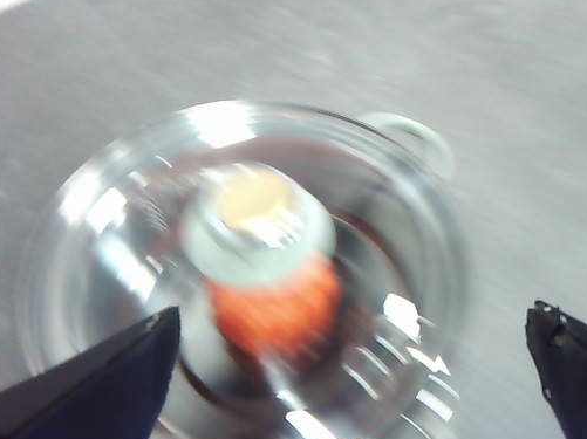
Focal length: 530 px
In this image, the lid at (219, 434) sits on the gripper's left.
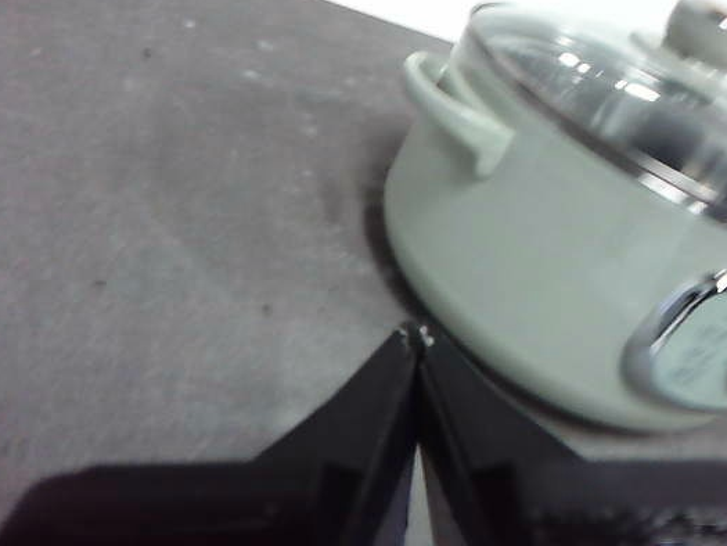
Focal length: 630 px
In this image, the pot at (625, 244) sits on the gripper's right.
